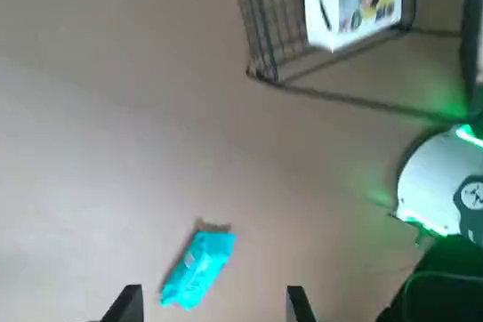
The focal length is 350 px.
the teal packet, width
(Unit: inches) 2.1 in
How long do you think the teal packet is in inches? 4.4 in
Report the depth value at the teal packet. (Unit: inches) 17.2 in
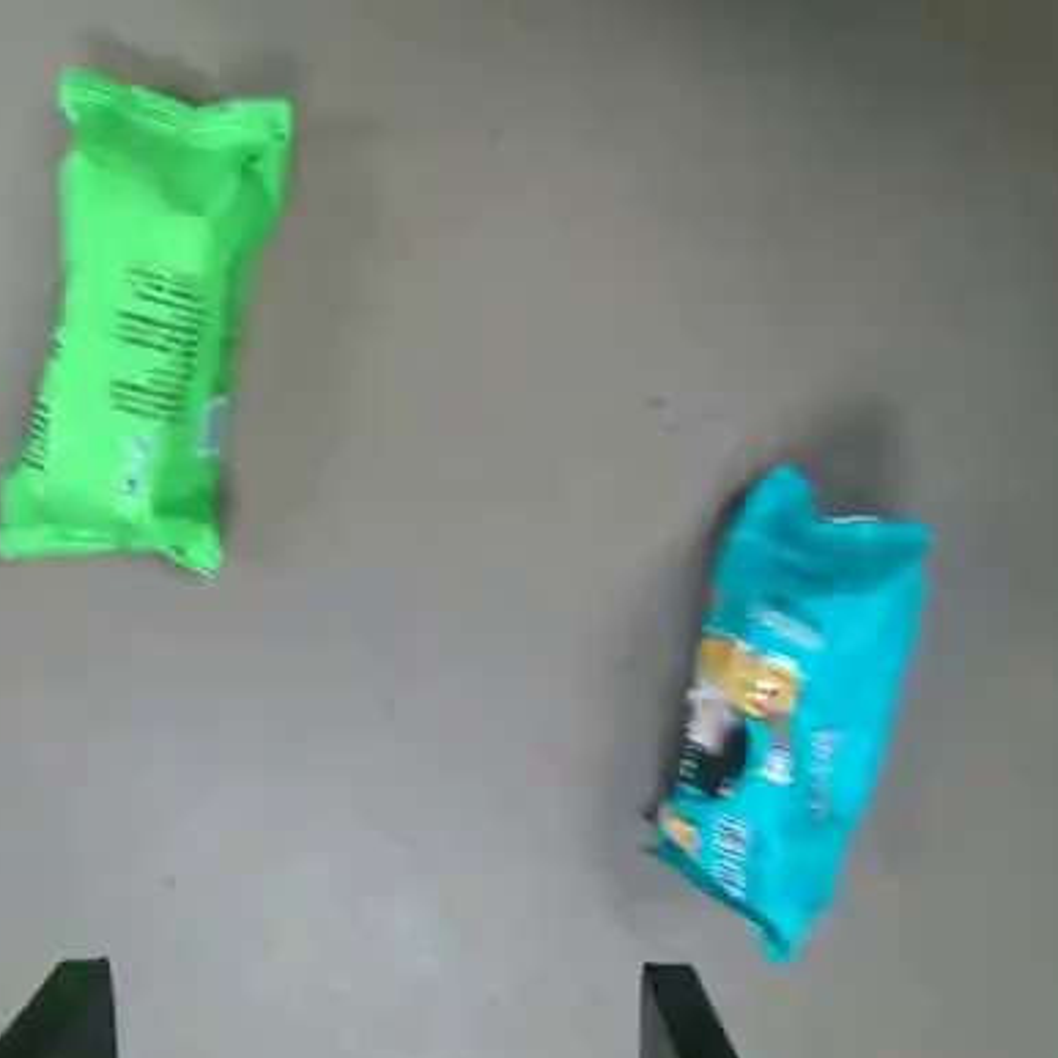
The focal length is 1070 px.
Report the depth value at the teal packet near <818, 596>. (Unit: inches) 10.2 in
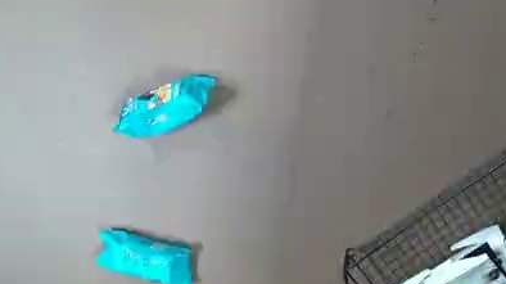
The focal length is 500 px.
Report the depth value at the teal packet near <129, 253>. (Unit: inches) 24.7 in
